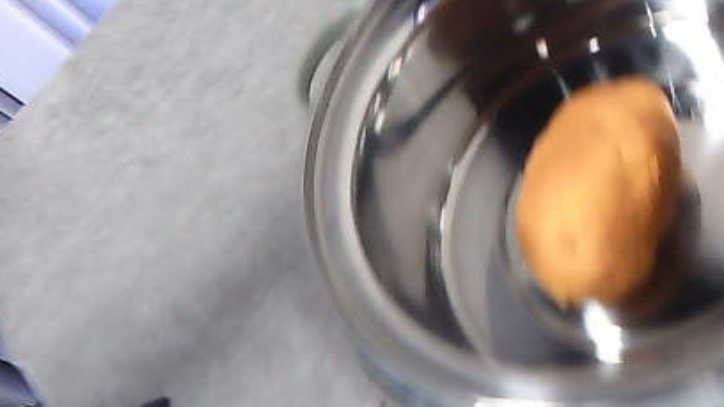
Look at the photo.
If this photo were rotated 180 degrees, would the potato seen at column 597, row 191 end up to the right or left of the open steamer seen at column 412, row 358?
Answer: left
Trimming the picture strip by strip from its bottom, does the open steamer seen at column 412, row 358 survive longer than the potato seen at column 597, row 191?
Answer: no
Would nudging the open steamer seen at column 412, row 358 leftward in the camera's view give it more room from the potato seen at column 597, row 191?
Answer: yes
